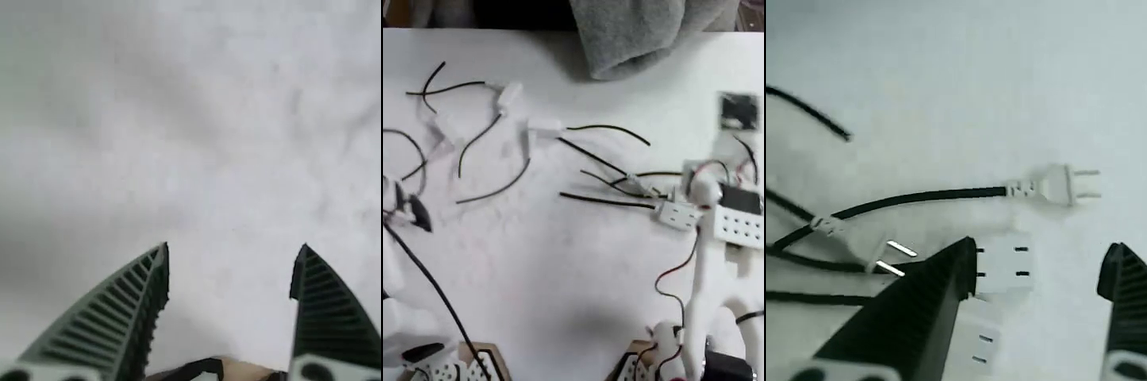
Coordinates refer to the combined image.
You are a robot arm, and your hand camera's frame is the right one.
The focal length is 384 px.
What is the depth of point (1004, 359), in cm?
20.5
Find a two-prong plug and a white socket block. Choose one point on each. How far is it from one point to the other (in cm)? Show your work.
Two-prong plug: pixel (1060, 185), depth ≈ 21.4 cm
White socket block: pixel (1006, 265), depth ≈ 19.4 cm
Difference in the image plane ≈ 5.2 cm
Depth difference = 21.4 − 19.4 = 2.0 cm
Straight-line distance = √(difference in the image plane² + depth difference²) = √(5.2² + 2.0²) = 5.6 cm
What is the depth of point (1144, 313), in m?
0.094
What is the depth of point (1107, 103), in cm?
23.6
